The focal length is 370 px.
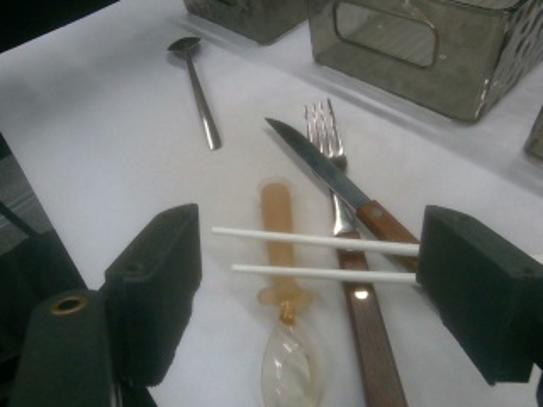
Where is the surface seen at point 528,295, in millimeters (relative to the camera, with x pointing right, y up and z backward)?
(46, -17, -65)

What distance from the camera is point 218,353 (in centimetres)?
18.0

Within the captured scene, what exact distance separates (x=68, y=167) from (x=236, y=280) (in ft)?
0.594

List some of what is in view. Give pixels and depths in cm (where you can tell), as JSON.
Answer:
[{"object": "fork", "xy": [326, 128], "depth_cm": 26.6}, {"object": "clear bowl", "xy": [291, 368]}, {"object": "wooden-handled knife", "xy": [341, 192], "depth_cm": 21.9}]

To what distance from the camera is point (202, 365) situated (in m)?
0.178

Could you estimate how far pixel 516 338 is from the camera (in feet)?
0.223

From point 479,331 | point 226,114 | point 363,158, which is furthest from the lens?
point 226,114

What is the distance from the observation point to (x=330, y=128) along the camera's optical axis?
264 millimetres

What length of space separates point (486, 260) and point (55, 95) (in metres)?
0.408

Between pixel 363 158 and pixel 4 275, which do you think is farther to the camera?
pixel 4 275

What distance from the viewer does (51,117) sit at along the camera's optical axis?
13.48 inches

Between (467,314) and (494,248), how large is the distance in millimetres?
16

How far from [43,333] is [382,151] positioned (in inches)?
8.76

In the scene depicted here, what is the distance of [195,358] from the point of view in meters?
0.180

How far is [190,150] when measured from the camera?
27.9 cm

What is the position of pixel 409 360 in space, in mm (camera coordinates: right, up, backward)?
(62, -70, -163)

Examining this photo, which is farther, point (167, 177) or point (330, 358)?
point (167, 177)

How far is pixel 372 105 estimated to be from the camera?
0.275 meters
